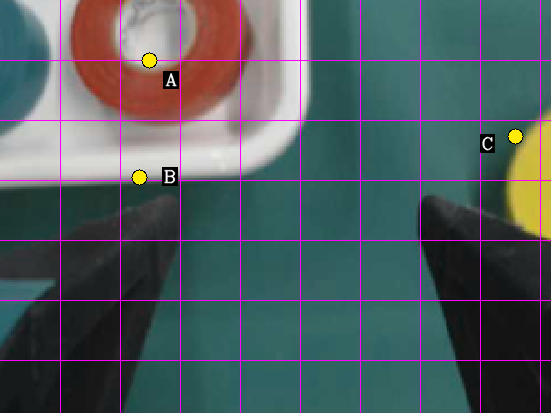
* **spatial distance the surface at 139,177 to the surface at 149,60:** 70mm
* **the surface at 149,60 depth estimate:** 311mm
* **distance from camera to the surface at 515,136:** 281mm
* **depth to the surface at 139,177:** 267mm
